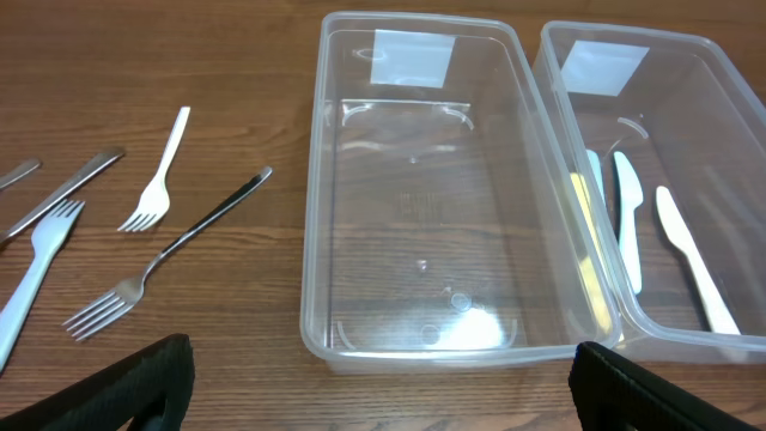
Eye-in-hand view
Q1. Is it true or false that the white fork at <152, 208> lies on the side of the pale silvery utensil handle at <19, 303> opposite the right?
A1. false

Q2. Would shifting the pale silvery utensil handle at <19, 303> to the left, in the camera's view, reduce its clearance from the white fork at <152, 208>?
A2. no

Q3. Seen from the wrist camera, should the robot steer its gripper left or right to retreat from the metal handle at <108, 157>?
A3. right

